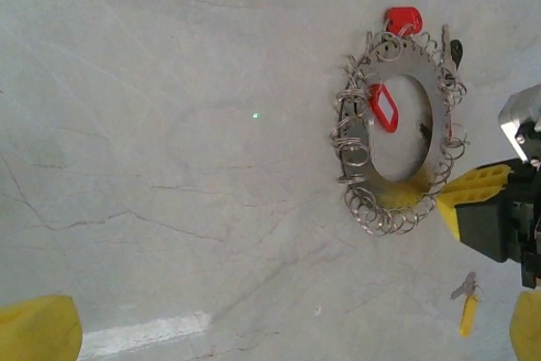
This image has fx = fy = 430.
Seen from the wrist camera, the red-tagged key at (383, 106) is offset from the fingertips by 7.1 cm right.
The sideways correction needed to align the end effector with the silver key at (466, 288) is 19.4 cm right.
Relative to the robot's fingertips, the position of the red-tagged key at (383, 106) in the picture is higher.
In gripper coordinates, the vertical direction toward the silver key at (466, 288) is down.
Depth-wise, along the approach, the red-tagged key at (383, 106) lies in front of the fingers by 24.6 cm.
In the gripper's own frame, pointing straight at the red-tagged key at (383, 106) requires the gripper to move down.
